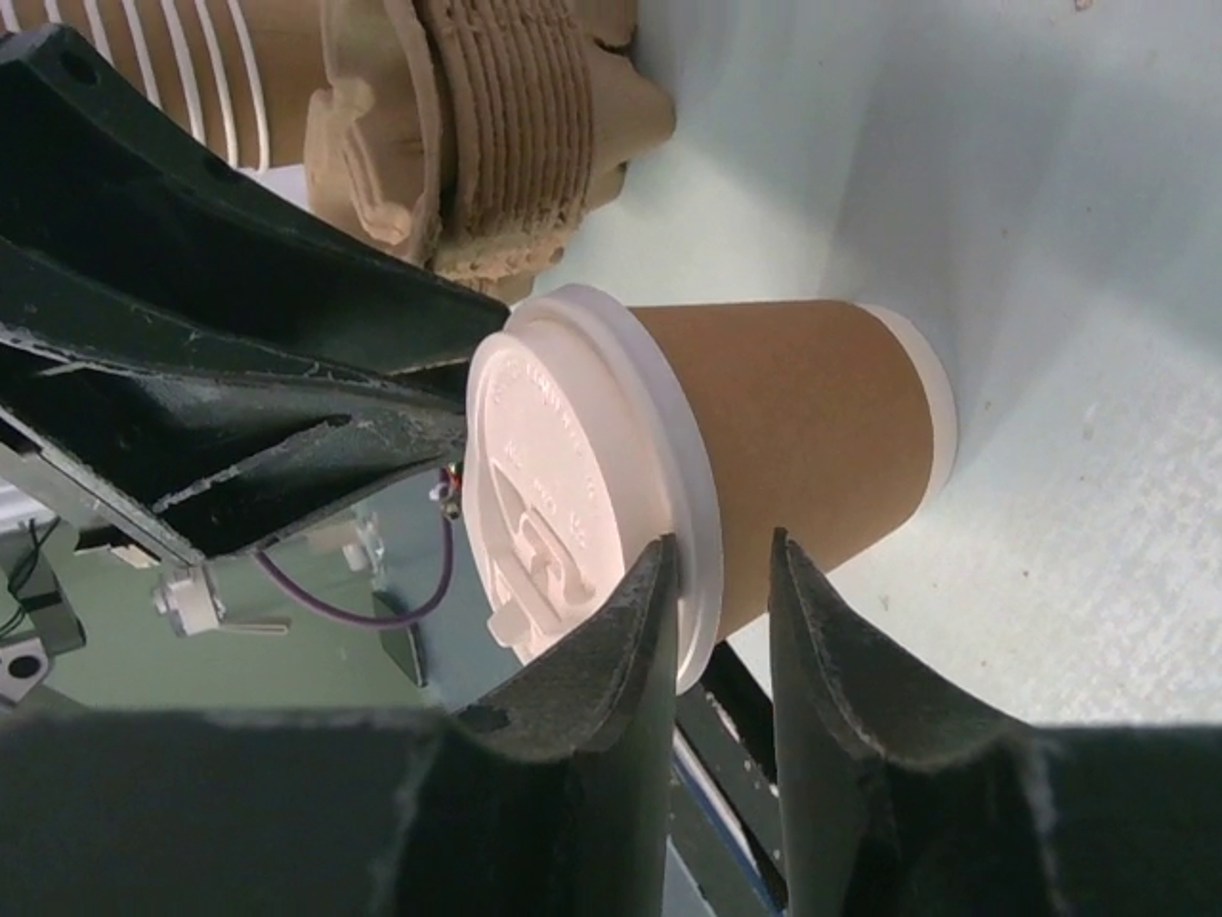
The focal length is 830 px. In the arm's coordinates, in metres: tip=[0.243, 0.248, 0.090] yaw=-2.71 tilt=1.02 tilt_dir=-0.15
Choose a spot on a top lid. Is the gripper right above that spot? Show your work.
Top lid: pixel (585, 453)
Going straight down, the gripper lands at: (1016, 446)
Error right in the picture ≈ -0.022 m
Error up in the picture ≈ 0.016 m
Picture right, in the arm's axes = (cos(yaw), sin(yaw)) = (cos(-2.71), sin(-2.71)) = (-0.908, -0.418)
Picture up, in the arm's axes = (-sin(yaw), cos(yaw)) = (0.418, -0.908)
Move = error right × picture right + error up × picture up = -0.022 × (-0.908, -0.418) + 0.016 × (0.418, -0.908) = (0.027, -0.005) m
Goal = tip + move = (0.243, 0.248) + (0.027, -0.005) = (0.270, 0.243) m
Distance to move = √(0.027² + (-0.005)²) = 0.027 m
Lined up (within 0.02 m)? 0.027 ≥ 0.02, so no
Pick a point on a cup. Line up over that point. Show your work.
Cup: pixel (715, 425)
Going straight down, the gripper lands at: (1016, 446)
Error right in the picture ≈ -0.014 m
Error up in the picture ≈ 0.019 m
Picture right, in the arm's axes = (cos(yaw), sin(yaw)) = (cos(-2.71), sin(-2.71)) = (-0.908, -0.418)
Picture up, in the arm's axes = (-sin(yaw), cos(yaw)) = (0.418, -0.908)
Move = error right × picture right + error up × picture up = -0.014 × (-0.908, -0.418) + 0.019 × (0.418, -0.908) = (0.021, -0.011) m
Goal = tip + move = (0.243, 0.248) + (0.021, -0.011) = (0.264, 0.237) m
Distance to move = √(0.021² + (-0.011)²) = 0.024 m
Lined up before the move (within 0.02 m)? 0.024 ≥ 0.02, so no
